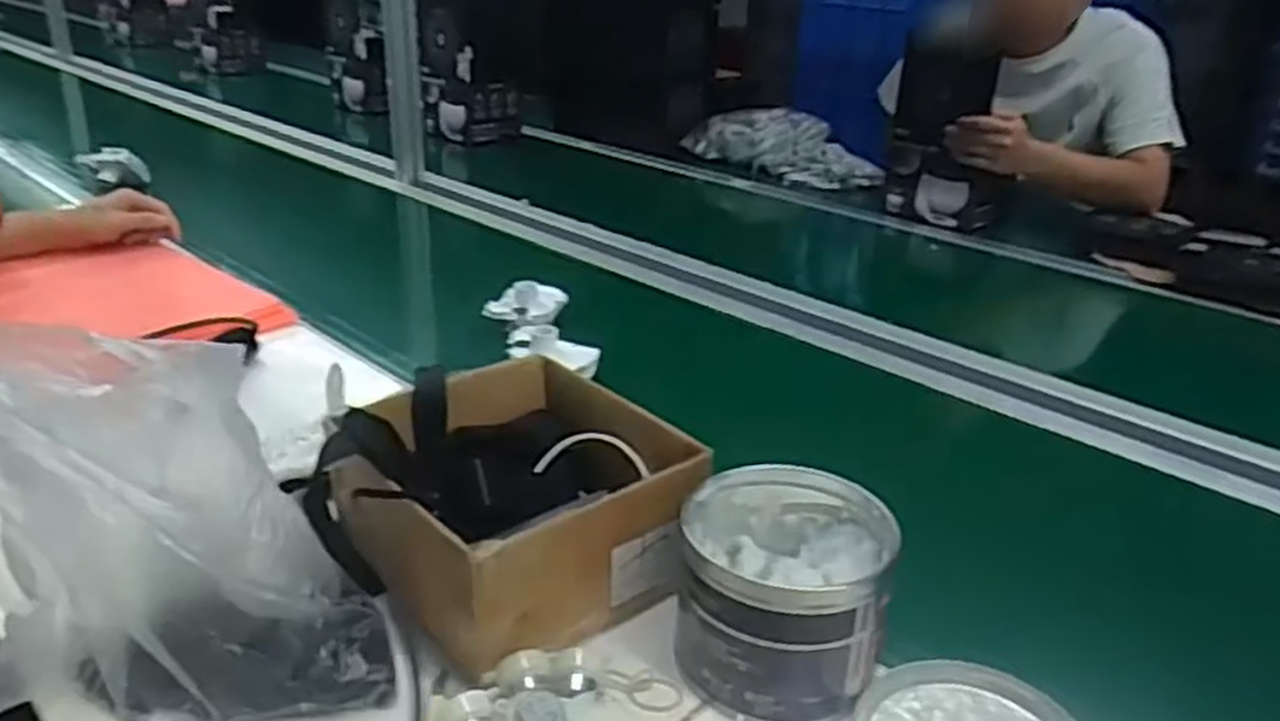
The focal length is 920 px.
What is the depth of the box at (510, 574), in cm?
64.0
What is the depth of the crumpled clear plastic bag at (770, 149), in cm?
173.1
